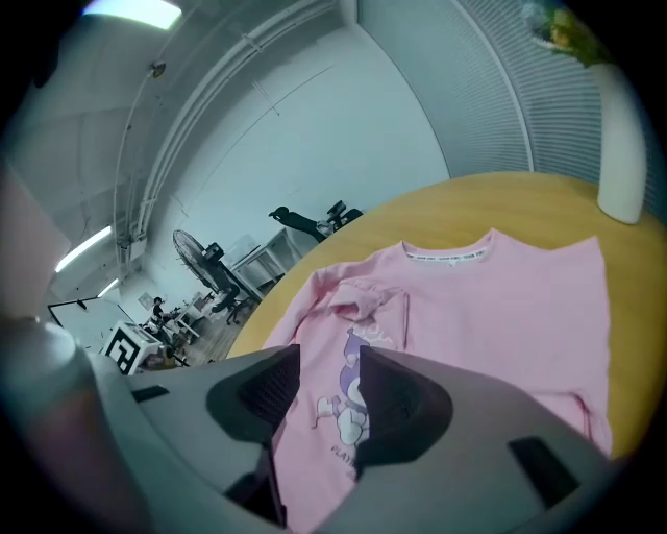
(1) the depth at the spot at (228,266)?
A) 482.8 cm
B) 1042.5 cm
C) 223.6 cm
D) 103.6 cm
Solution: C
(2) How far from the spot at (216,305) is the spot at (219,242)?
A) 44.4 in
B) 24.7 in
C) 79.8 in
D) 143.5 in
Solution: A
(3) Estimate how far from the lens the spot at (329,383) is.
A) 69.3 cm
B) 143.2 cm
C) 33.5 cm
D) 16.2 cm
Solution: D
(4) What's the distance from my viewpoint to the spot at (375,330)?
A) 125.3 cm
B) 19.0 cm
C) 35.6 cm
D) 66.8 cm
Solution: B
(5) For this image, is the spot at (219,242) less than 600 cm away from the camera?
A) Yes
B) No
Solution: A
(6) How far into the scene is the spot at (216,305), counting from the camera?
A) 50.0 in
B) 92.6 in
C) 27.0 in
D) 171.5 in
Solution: B
